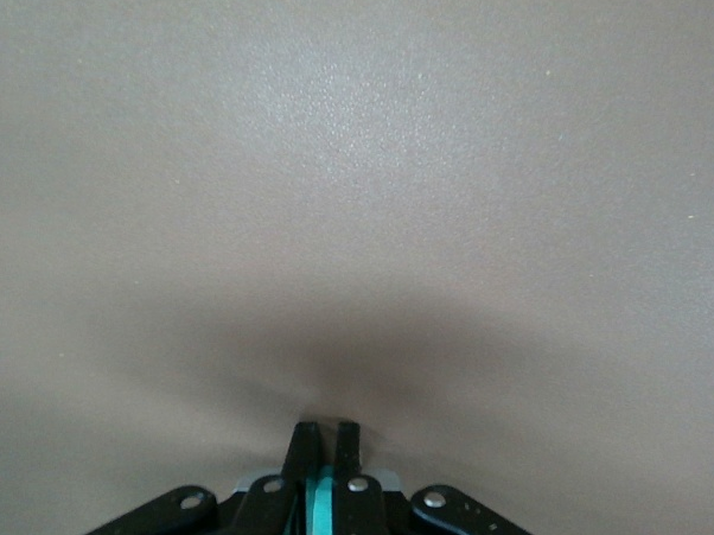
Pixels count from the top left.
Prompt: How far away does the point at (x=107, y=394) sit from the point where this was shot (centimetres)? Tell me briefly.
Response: I'd estimate 15.4 centimeters.

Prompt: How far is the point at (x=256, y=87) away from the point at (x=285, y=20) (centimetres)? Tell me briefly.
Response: That's roughly 2.2 centimeters.

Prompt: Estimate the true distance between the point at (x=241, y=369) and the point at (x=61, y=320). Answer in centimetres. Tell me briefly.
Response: 6.2 centimeters

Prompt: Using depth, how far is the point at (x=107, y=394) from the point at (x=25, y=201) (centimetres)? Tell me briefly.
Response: That's roughly 6.9 centimeters.

